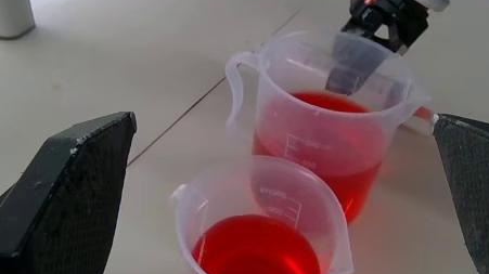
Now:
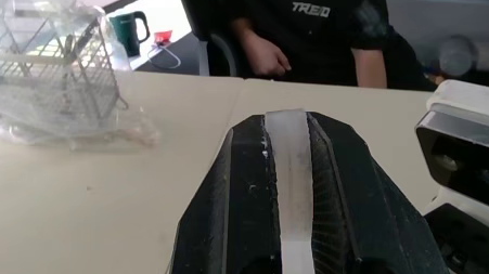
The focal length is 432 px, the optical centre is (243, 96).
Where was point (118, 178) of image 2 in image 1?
[224, 1]
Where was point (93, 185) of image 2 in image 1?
[204, 2]
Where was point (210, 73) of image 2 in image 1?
out of view
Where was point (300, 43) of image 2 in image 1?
out of view
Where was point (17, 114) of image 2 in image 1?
out of view
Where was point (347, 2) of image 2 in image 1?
out of view
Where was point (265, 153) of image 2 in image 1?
on the gripper
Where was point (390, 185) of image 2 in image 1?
on the gripper
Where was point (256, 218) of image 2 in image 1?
on the gripper
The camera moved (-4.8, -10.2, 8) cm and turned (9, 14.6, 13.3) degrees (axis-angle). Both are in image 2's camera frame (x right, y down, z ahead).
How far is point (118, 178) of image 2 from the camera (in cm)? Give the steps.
In image 1: (224, 1)
Lens distortion: small
Without the rotation = (224, 1) rotated by (-9, -14.6, -13.3) degrees = (98, 87)
Disparity in y = 87 - 178 = -91 px
Pixels from centre = 87 - 96 = -9 px
Depth = (focal length * move down - pixels from centre * move ahead) / disparity = (432 * (-10.2) - (-9) * 8) / (-91) = (-4406.4 - (-72)) / (-91) = -4334.4 / (-91) = 47.6 cm
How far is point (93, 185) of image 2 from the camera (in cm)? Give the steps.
In image 1: (204, 2)
Lens distortion: small
Without the rotation = (204, 2) rotated by (-9, -14.6, -13.3) degrees = (77, 92)
Disparity in y = 92 - 185 = -93 px
Pixels from centre = 92 - 96 = -4 px
Depth = (focal length * move down - pixels from centre * move ahead) / disparity = (432 * (-10.2) - (-4) * 8) / (-93) = (-4406.4 - (-32)) / (-93) = -4374.4 / (-93) = 47.0 cm
